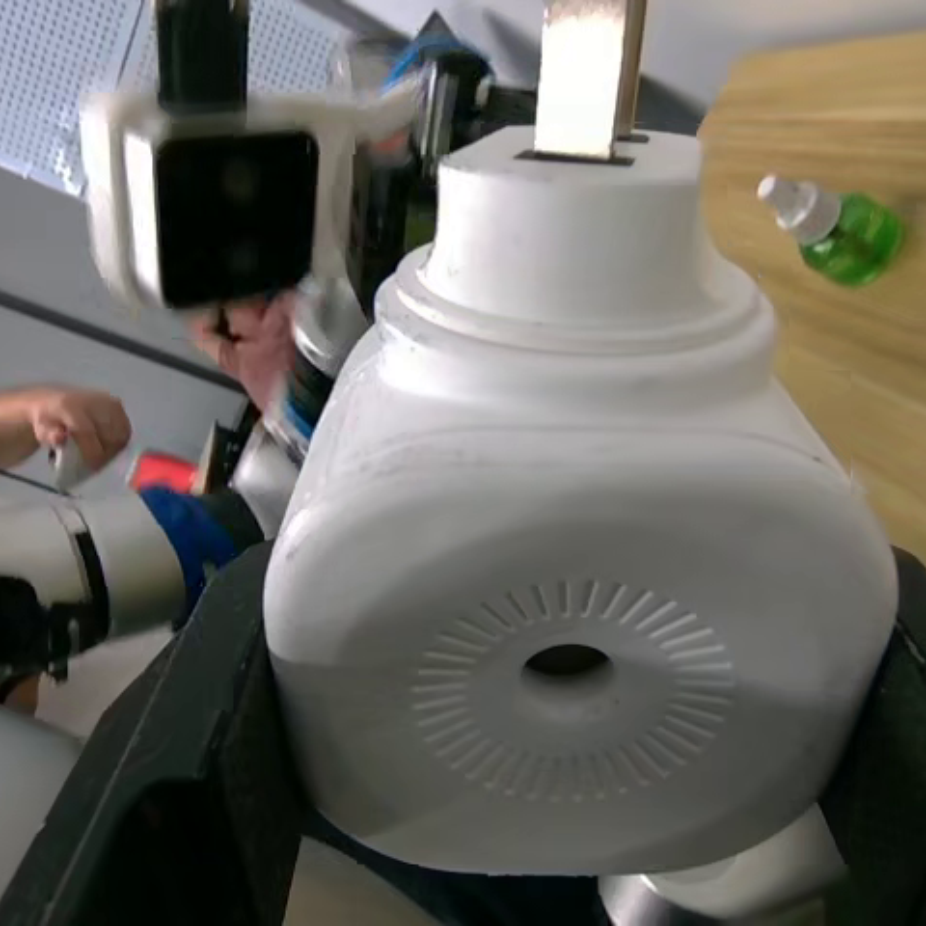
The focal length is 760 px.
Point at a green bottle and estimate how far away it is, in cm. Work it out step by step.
Pixel: (851, 236)
Edge pixels: (807, 260), (840, 195)
Span in pixels = sqrt((840 - 807)**2 + (260 - 195)**2) = 73 px
Actual span ~ 3.6 cm
Depth = focal length * actual span / span in pixels = 760 * 3.6 / 73 = 37.5 cm
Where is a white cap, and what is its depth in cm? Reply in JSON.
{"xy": [809, 211], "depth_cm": 38.0}
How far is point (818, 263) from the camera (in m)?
0.408
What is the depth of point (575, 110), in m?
0.068
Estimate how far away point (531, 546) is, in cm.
6.1
